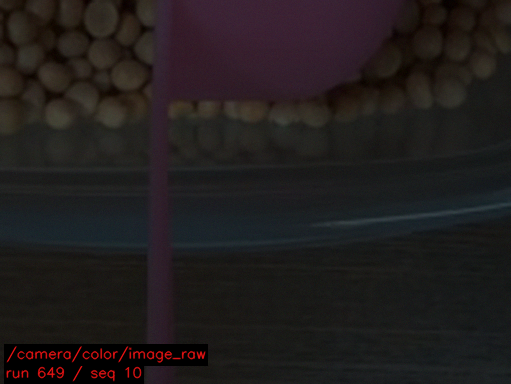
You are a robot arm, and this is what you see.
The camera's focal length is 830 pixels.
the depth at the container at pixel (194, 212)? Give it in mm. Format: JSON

{"answer_mm": 127}

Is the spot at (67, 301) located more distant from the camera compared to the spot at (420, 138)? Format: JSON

{"answer": true}

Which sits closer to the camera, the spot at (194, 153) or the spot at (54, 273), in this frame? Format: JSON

{"answer": "spot at (194, 153)"}

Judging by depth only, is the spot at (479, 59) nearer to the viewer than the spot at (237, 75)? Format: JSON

{"answer": false}

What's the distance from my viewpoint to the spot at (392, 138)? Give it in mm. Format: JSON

{"answer_mm": 151}

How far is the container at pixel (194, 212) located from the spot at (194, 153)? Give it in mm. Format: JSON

{"answer_mm": 19}

